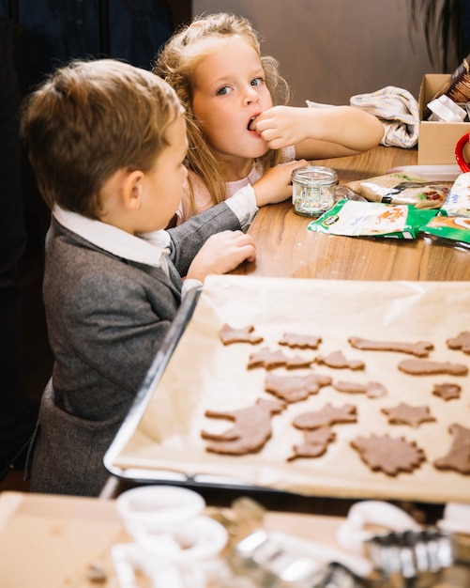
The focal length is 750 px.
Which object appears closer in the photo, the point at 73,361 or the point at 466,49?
the point at 73,361

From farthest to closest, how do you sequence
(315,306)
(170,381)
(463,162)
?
(463,162)
(315,306)
(170,381)

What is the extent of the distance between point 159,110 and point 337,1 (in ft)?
7.41

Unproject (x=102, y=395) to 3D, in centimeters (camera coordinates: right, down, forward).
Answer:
(-21, 16, 118)

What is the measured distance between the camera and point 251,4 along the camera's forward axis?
3215 millimetres

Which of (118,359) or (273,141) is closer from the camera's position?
(118,359)

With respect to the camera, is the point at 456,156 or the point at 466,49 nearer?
the point at 456,156

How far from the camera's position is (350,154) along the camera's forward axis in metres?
2.03

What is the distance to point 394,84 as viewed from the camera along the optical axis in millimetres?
3248

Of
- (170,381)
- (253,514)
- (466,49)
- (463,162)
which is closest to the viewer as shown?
(253,514)

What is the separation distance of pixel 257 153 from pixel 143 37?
1503 mm

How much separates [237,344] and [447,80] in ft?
5.00

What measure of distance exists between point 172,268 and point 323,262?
0.28 metres

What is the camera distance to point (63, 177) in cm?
117

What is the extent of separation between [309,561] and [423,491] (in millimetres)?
157

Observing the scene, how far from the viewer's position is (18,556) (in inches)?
25.9

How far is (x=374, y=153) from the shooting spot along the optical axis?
6.82ft

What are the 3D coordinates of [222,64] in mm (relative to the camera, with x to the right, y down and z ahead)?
(-30, -565, 1847)

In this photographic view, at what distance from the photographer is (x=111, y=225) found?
119 cm

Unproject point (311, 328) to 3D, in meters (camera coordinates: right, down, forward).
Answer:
(0.11, 0.05, 1.07)

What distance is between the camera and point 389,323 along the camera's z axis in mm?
1083

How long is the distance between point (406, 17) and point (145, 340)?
2535mm

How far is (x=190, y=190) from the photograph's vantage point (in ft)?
6.09
